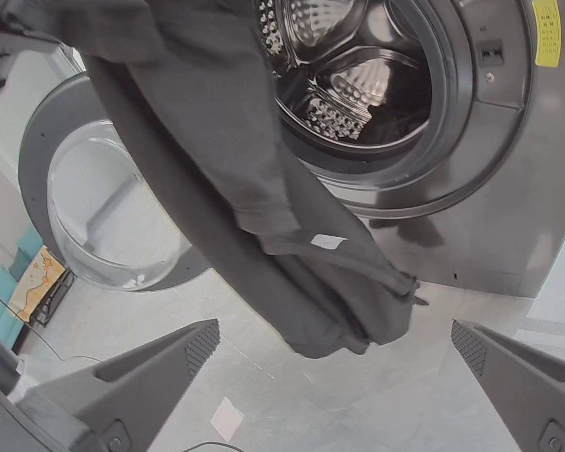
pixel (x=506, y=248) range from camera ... 269 mm.
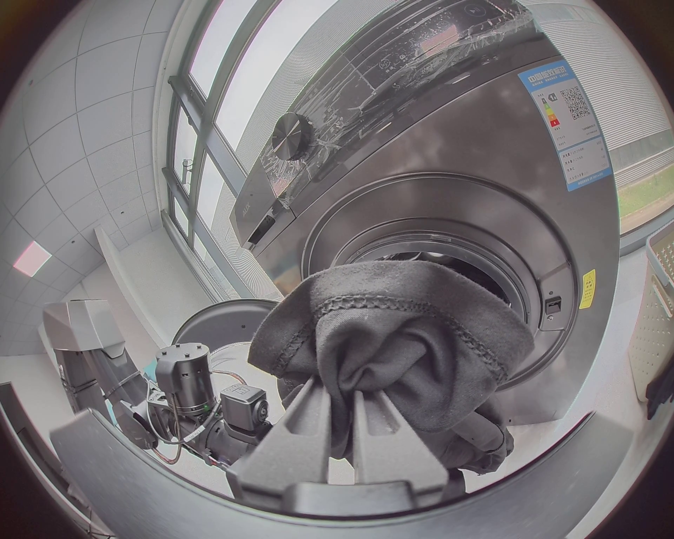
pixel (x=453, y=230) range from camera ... 173 mm.
